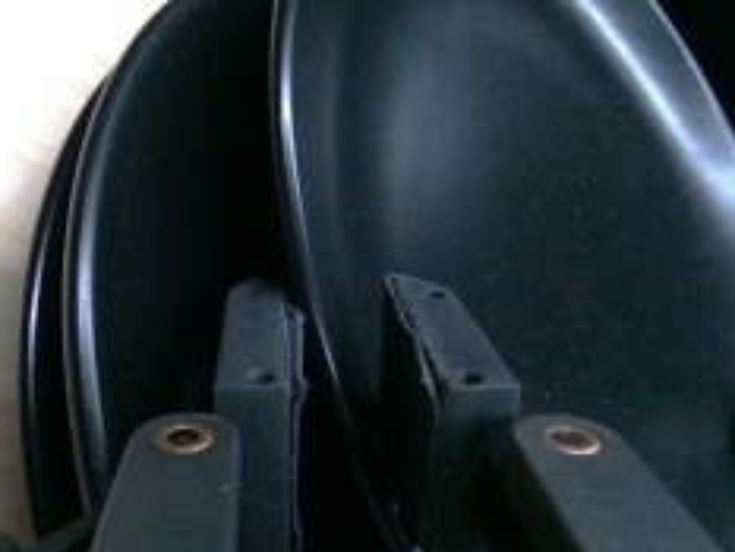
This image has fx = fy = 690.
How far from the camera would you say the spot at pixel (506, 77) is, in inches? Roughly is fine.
8 in.
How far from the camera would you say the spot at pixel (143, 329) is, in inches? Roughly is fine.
4 in.
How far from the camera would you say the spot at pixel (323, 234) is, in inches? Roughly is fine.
4 in.
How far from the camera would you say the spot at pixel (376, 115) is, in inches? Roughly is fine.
6 in.
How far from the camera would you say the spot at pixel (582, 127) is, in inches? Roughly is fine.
9 in.
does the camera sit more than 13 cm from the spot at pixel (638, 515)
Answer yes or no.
No.
